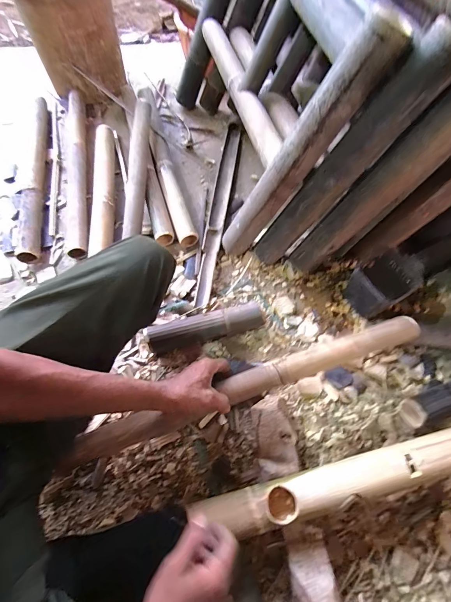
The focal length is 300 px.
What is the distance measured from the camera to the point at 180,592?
12.84 inches

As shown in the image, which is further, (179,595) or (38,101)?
(38,101)

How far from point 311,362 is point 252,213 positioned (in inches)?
13.68

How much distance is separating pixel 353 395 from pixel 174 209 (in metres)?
0.62

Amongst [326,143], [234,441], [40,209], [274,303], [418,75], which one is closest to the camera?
[418,75]

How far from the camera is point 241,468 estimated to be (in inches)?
22.62

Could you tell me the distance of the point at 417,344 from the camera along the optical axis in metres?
0.67

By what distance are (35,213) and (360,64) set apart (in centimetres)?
78.7

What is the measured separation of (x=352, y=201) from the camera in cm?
59.7

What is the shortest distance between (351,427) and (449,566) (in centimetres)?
25.8

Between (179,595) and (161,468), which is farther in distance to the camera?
(161,468)

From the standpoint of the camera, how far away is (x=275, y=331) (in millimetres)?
696

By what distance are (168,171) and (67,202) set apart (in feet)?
0.97

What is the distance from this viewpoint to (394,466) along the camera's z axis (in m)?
0.50

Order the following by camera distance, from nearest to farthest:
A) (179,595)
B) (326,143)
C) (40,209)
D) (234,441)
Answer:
(179,595) → (326,143) → (234,441) → (40,209)

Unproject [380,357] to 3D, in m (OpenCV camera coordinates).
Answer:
(0.345, 0.125, 0.667)

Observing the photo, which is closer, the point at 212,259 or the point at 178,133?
the point at 212,259

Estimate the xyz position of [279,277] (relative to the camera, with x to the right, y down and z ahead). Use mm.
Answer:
(137, -61, 762)

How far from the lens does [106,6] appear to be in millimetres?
788

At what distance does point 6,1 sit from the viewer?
149.7 cm

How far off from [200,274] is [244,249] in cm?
13.3

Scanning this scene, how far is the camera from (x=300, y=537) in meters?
0.49

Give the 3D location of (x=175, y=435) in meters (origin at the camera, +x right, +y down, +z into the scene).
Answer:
(-0.099, 0.267, 0.594)
